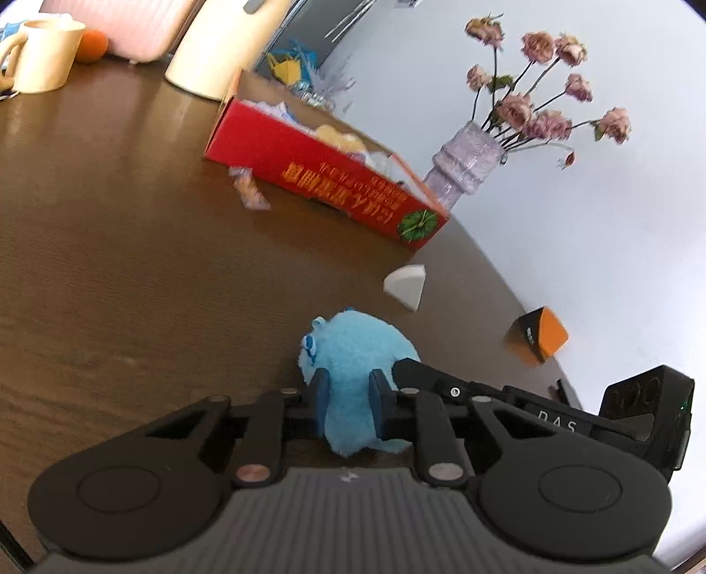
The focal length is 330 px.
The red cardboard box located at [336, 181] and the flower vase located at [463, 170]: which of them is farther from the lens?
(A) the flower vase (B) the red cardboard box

(A) the flower vase

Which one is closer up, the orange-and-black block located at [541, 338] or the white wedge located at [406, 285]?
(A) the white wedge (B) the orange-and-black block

(A) the white wedge

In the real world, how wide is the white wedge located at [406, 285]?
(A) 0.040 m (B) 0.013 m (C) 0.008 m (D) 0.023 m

(A) 0.040 m

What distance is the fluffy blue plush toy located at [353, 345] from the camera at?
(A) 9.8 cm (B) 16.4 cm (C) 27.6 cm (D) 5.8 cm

(B) 16.4 cm

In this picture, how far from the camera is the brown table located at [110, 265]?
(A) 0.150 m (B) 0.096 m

(A) 0.150 m

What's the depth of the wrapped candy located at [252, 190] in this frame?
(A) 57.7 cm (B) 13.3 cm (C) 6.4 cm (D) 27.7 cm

(D) 27.7 cm

